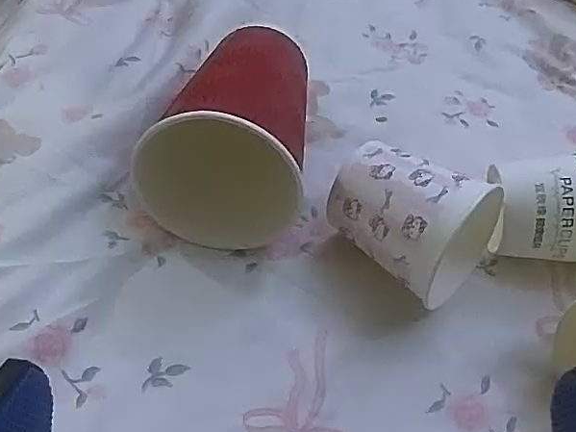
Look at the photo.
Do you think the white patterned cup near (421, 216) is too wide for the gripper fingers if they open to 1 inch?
Yep
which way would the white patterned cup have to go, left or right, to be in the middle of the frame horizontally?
Left
